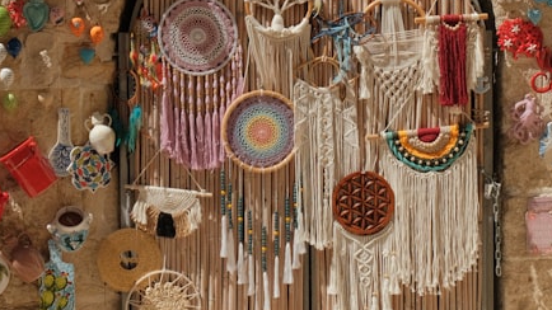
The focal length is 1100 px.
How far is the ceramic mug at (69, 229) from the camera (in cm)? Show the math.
Edges: (69, 206), (69, 252)
True size ≈ 18.4 cm
Apparent size = 252 - 206 = 46 px
Distance from the camera = focal length * true size / apparent size = 1100 * 18.4 / 46 = 440.0 cm
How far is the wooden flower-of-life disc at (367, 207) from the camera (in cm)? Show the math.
Edges: (363, 170), (363, 236)
True size ≈ 27.4 cm
Apparent size = 236 - 170 = 66 px
Distance from the camera = focal length * true size / apparent size = 1100 * 27.4 / 66 = 456.7 cm
